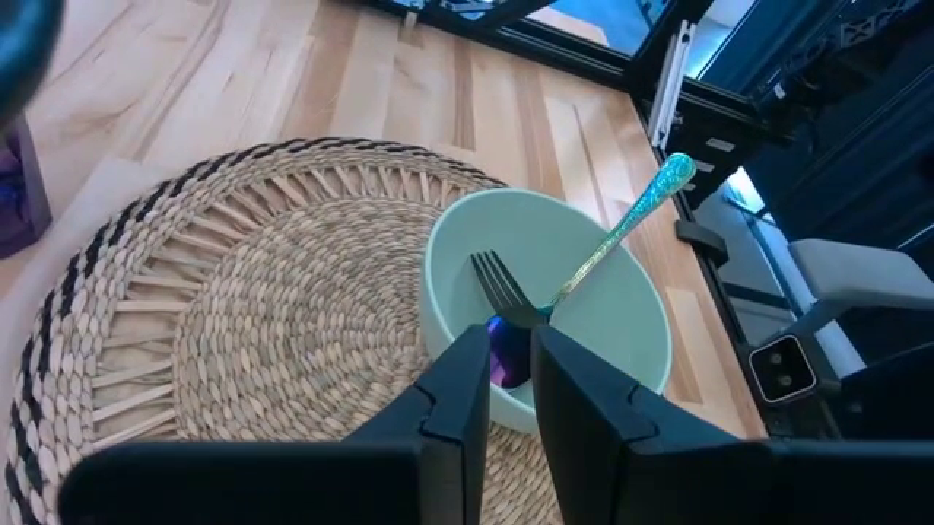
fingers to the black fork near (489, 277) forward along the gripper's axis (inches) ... 8
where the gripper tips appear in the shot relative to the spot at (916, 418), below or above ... above
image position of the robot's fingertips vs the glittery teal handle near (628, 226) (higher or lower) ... lower
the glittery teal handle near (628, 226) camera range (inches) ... 12
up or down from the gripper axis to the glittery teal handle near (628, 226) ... down
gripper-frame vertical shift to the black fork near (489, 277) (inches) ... down: 2
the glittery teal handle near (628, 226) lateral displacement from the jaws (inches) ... right: 4
